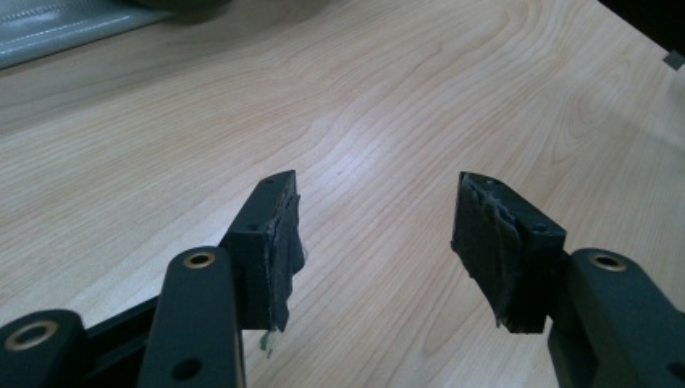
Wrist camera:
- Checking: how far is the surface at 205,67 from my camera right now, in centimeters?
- I'd say 21 cm.
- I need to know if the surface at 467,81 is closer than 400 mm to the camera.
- yep
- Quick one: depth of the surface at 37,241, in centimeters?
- Looks like 14 cm.
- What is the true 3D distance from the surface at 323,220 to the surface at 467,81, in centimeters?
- I get 18 cm.
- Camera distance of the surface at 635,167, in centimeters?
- The surface at 635,167 sits about 29 cm away.
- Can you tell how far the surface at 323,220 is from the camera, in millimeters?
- It's roughly 184 mm from the lens.
